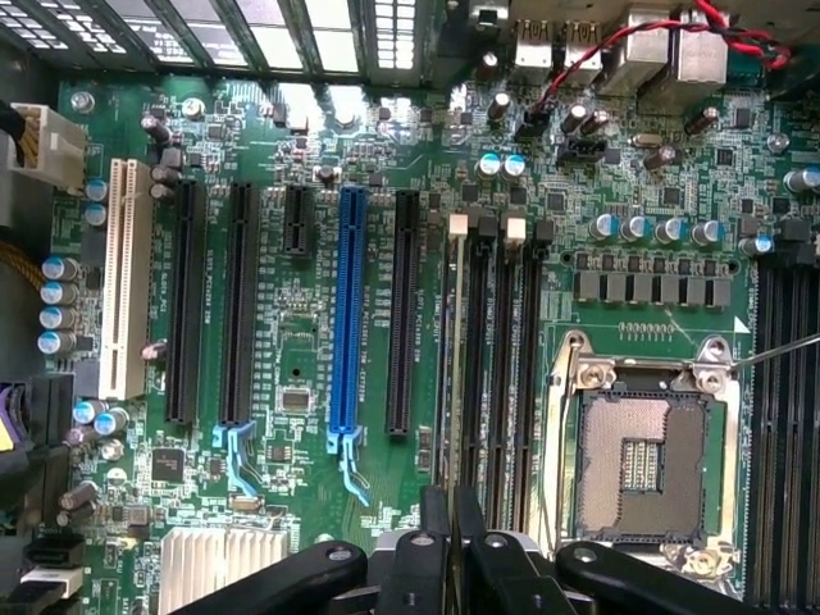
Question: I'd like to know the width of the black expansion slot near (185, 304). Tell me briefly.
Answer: That'd be about 1.2 centimeters.

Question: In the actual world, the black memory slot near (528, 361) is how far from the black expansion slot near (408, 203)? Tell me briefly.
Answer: About 7.6 centimeters.

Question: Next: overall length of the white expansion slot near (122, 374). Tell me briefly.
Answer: Looks like 8.6 centimeters.

